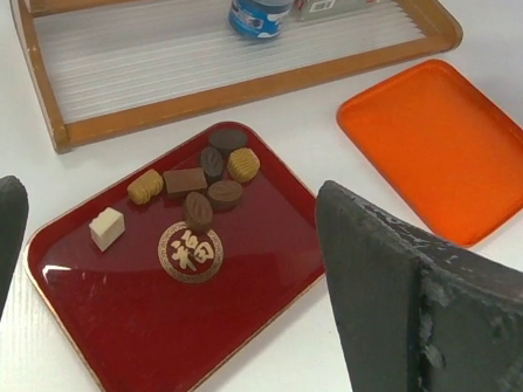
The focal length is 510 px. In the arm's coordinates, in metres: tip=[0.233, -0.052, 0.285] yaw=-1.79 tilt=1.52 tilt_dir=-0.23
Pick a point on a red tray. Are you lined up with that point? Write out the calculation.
Red tray: pixel (155, 327)
Going straight down, the gripper lands at: (120, 372)
Offset right in the picture ≈ 0.024 m
Offset up in the picture ≈ 0.034 m
Picture right, in the arm's axes = (cos(yaw), sin(yaw)) = (cos(-1.79), sin(-1.79)) = (-0.217, -0.976)
Picture up, in the arm's axes = (-sin(yaw), cos(yaw)) = (0.976, -0.217)
Move = offset right × picture right + offset up × picture up = 0.024 × (-0.217, -0.976) + 0.034 × (0.976, -0.217) = (0.028, -0.031) m
Target = tip + move = (0.233, -0.052) + (0.028, -0.031) = (0.261, -0.083) m
Distance to move = √(0.028² + (-0.031)²) = 0.042 m
Lined up (within 0.02 m)? 0.042 ≥ 0.02, so no
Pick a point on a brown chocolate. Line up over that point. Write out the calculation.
Brown chocolate: pixel (199, 215)
Going straight down, the gripper lands at: (120, 372)
Offset right in the picture ≈ 0.057 m
Offset up in the picture ≈ 0.123 m
Picture right, in the arm's axes = (cos(yaw), sin(yaw)) = (cos(-1.79), sin(-1.79)) = (-0.217, -0.976)
Picture up, in the arm's axes = (-sin(yaw), cos(yaw)) = (0.976, -0.217)
Move = offset right × picture right + offset up × picture up = 0.057 × (-0.217, -0.976) + 0.123 × (0.976, -0.217) = (0.108, -0.082) m
Target = tip + move = (0.233, -0.052) + (0.108, -0.082) = (0.341, -0.134) m
Distance to move = √(0.108² + (-0.082)²) = 0.136 m
Lined up to begin with (within 0.02 m)? 0.136 ≥ 0.02, so no
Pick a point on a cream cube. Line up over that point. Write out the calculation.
Cream cube: pixel (105, 225)
Going straight down, the gripper lands at: (120, 372)
Offset right in the picture ≈ -0.021 m
Offset up in the picture ≈ 0.105 m
Picture right, in the arm's axes = (cos(yaw), sin(yaw)) = (cos(-1.79), sin(-1.79)) = (-0.217, -0.976)
Picture up, in the arm's axes = (-sin(yaw), cos(yaw)) = (0.976, -0.217)
Move = offset right × picture right + offset up × picture up = -0.021 × (-0.217, -0.976) + 0.105 × (0.976, -0.217) = (0.107, -0.002) m
Target = tip + move = (0.233, -0.052) + (0.107, -0.002) = (0.340, -0.054) m
Distance to move = √(0.107² + (-0.002)²) = 0.107 m
Lined up to begin with (within 0.02 m)? 0.107 ≥ 0.02, so no
